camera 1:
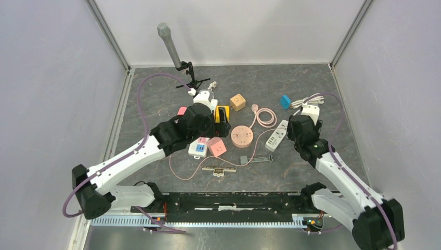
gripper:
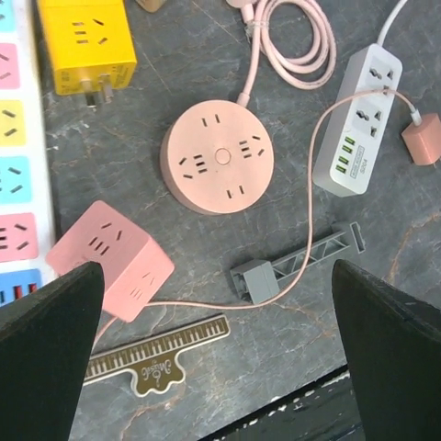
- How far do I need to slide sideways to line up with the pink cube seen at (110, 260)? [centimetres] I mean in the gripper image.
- Left: 7.3 centimetres
